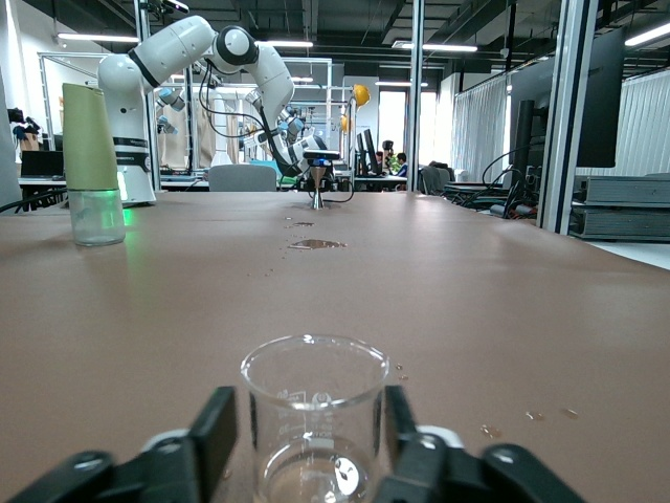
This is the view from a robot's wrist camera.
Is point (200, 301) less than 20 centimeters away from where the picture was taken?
No.

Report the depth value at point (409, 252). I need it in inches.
23.6 inches.

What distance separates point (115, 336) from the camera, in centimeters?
29.7 centimeters.

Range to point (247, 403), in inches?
8.5 inches.

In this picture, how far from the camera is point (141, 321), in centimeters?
32.7 centimeters.

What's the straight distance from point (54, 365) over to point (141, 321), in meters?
0.077 meters.

